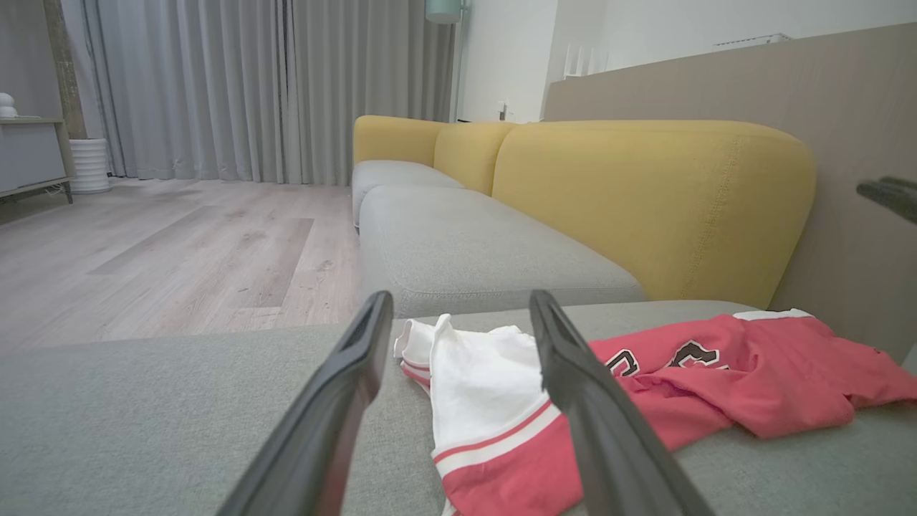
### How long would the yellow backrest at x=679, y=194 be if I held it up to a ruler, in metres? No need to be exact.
1.09 m

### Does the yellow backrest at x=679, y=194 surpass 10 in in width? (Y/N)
Y

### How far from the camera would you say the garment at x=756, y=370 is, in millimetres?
299 mm

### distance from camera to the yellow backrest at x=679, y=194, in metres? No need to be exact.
0.72 m

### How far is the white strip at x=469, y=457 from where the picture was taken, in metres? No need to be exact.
0.21 m

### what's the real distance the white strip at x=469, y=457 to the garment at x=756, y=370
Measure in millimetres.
271 mm

